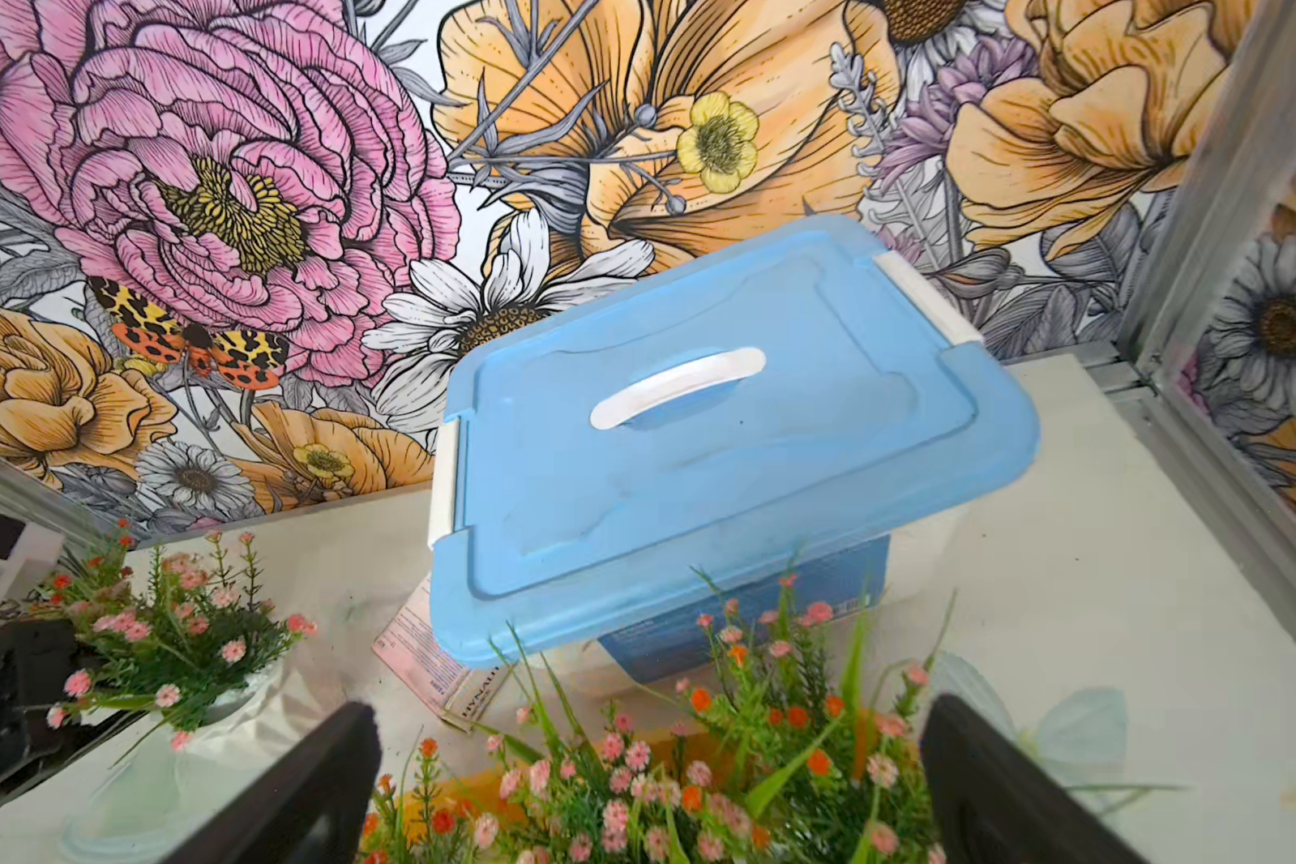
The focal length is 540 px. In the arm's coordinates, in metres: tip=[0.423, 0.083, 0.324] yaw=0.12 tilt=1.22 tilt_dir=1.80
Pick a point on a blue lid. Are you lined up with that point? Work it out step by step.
Blue lid: pixel (838, 422)
Spot straight below the gripper: (763, 850)
Gap right in the image ~ 0.066 m
Gap up in the image ~ 0.163 m
Image right, in the arm's axes = (cos(yaw), sin(yaw)) = (cos(0.12), sin(0.12)) = (0.993, 0.120)
Image up, in the arm's axes = (-sin(yaw), cos(yaw)) = (-0.120, 0.993)
Move = gap right * image right + gap up * image up = 0.066 * (0.993, 0.120) + 0.163 * (-0.120, 0.993) = (0.046, 0.170) m
New position = tip + move = (0.423, 0.083) + (0.046, 0.170) = (0.469, 0.253) m
Distance to move = sqrt(0.046**2 + 0.170**2) = 0.176 m
Lined up (within 0.02 m)? 0.176 >= 0.02, so no
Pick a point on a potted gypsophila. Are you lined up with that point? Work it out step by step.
Potted gypsophila: pixel (179, 642)
Spot straight below the gripper: (763, 850)
Gap right in the image ~ -0.328 m
Gap up in the image ~ 0.097 m
Image right, in the arm's axes = (cos(yaw), sin(yaw)) = (cos(0.12), sin(0.12)) = (0.993, 0.120)
Image up, in the arm's axes = (-sin(yaw), cos(yaw)) = (-0.120, 0.993)
Move = gap right * image right + gap up * image up = -0.328 * (0.993, 0.120) + 0.097 * (-0.120, 0.993) = (-0.337, 0.057) m
New position = tip + move = (0.423, 0.083) + (-0.337, 0.057) = (0.086, 0.140) m
Distance to move = sqrt((-0.337)**2 + 0.057**2) = 0.342 m
Lined up (within 0.02 m)? 0.342 >= 0.02, so no
